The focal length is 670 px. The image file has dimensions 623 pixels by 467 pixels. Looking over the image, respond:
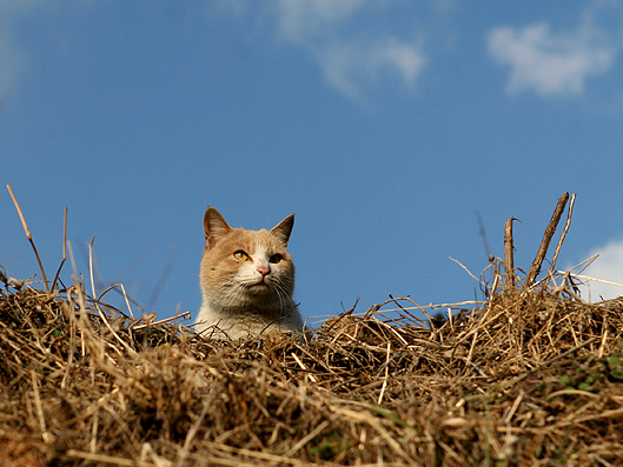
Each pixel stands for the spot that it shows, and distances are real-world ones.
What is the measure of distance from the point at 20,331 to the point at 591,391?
2.83 m

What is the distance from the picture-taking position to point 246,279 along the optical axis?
4.89 meters

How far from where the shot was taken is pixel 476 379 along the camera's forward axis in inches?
137

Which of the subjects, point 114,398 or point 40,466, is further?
point 114,398

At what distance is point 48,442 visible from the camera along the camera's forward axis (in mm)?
2388

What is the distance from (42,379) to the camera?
3.15m

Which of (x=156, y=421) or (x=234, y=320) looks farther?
(x=234, y=320)

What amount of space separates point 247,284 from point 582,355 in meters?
2.29

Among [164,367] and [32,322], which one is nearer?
[164,367]

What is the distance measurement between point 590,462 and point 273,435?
1230 millimetres

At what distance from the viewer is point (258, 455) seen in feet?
8.01

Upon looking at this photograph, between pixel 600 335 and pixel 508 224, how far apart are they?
4.63 feet

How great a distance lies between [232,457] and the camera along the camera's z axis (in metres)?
2.46

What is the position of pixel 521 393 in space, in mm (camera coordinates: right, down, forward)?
(905, 697, 3006)

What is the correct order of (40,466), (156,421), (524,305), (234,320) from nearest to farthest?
(40,466)
(156,421)
(524,305)
(234,320)

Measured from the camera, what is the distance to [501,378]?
3.48m

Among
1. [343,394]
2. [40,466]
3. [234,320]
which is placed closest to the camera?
[40,466]

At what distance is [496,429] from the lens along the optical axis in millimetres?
2737

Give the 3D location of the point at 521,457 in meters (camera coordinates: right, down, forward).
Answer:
(0.79, 0.85, 2.61)

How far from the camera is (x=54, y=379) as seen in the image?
317 cm

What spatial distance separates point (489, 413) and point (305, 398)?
76 cm

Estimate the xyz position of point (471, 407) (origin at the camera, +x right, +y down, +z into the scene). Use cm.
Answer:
(70, 77, 304)

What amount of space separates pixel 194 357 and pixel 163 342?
471 millimetres
